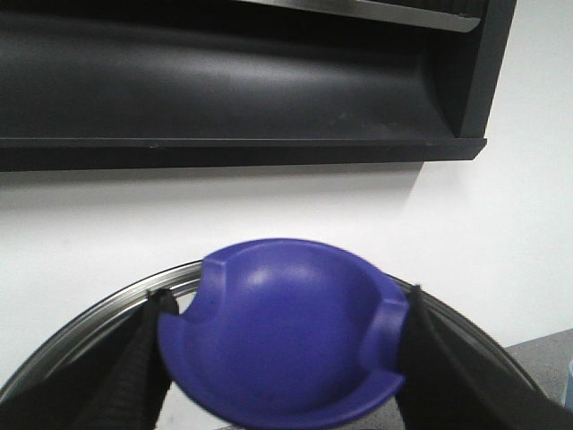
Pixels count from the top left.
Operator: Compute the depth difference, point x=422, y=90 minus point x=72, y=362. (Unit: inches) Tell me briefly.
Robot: 14.8 inches, approximately.
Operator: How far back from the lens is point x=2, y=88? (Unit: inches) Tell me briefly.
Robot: 11.4 inches, roughly.
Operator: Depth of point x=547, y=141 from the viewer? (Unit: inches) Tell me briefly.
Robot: Somewhere near 23.0 inches.
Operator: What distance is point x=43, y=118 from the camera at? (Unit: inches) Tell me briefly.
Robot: Its depth is about 11.6 inches.
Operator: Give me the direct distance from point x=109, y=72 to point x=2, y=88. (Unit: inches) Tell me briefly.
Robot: They're about 2.7 inches apart.
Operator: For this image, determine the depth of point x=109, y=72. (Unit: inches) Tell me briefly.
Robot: It's 12.6 inches away.
